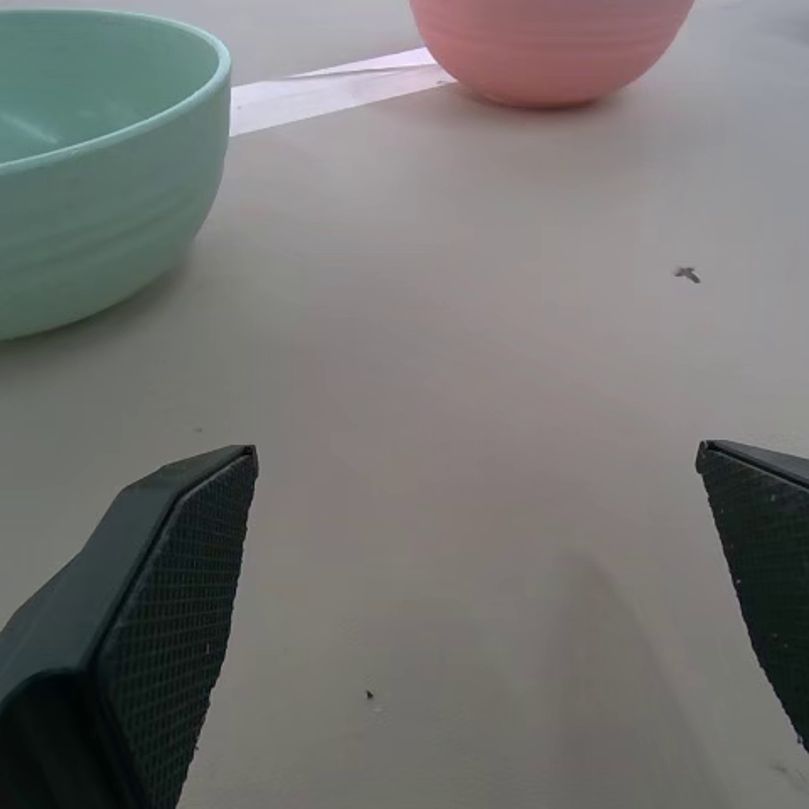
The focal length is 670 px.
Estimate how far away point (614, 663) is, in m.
0.111
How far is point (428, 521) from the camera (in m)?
0.133
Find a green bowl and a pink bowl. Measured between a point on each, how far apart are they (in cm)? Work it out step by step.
Green bowl: at (4, 219), depth ~ 13.9 cm
Pink bowl: at (521, 51), depth ~ 26.8 cm
Offset in the image plane ~ 16.7 cm
Depth offset = 26.8 - 13.9 = 12.9 cm
Total distance = sqrt(offset in the image plane**2 + depth offset**2) = sqrt(16.7**2 + 12.9**2) = 21.1 cm
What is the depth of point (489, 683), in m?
0.109
